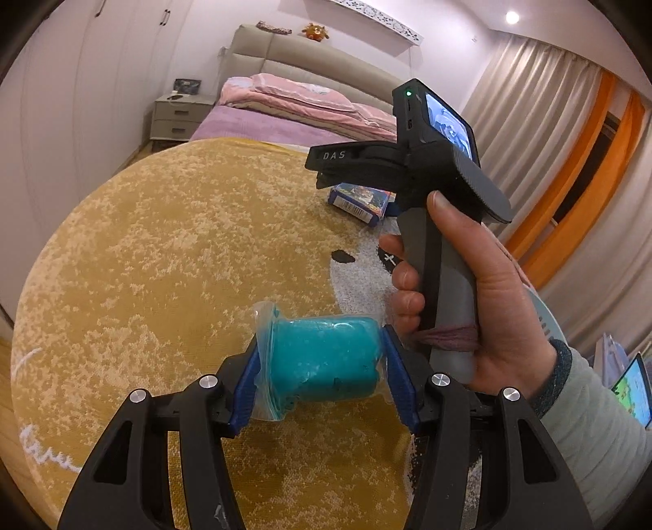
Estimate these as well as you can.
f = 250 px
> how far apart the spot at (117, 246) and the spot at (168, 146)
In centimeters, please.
approximately 200.5 cm
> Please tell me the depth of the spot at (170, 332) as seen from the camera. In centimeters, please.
approximately 11.4 cm
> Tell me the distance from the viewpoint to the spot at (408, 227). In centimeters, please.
approximately 15.9 cm
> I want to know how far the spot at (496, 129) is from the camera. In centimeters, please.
approximately 168.0 cm
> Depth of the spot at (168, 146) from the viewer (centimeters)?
approximately 150.1 cm
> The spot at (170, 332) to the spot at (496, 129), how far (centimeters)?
approximately 267.7 cm
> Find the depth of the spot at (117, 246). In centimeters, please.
approximately 12.8 cm
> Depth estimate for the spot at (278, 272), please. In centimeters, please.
approximately 17.4 cm
